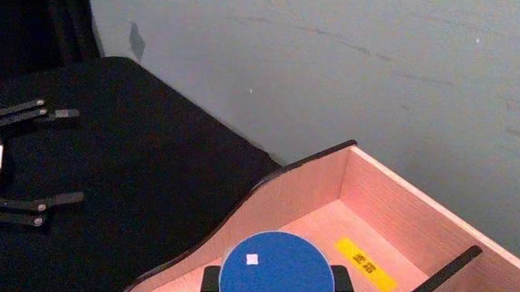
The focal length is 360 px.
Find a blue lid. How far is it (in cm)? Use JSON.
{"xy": [276, 278], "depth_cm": 14.4}
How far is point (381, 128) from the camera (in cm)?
32.6
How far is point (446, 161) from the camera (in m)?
0.29
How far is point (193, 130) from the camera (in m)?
0.53
